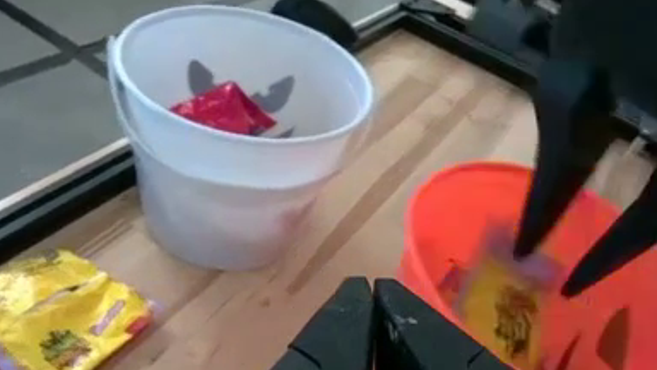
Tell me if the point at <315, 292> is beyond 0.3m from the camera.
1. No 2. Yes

2

